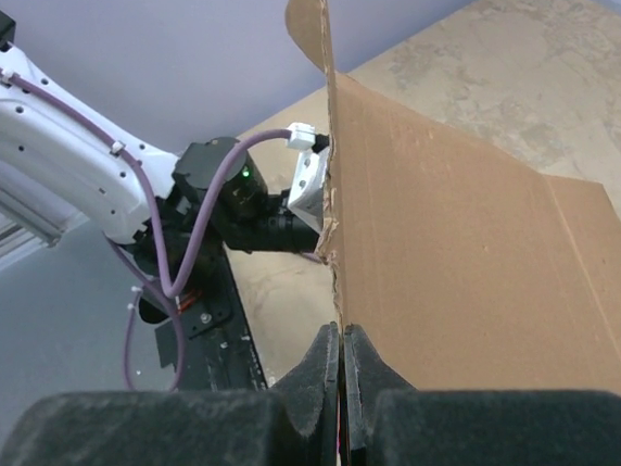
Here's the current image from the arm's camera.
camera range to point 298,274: 650 millimetres.
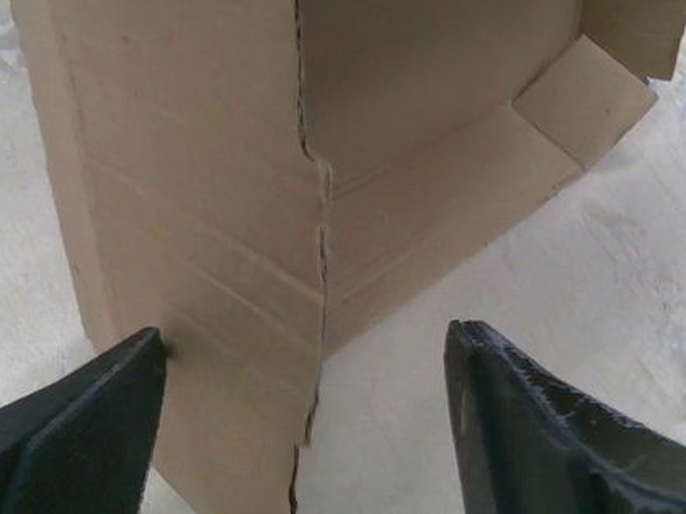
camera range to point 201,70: 106 millimetres.
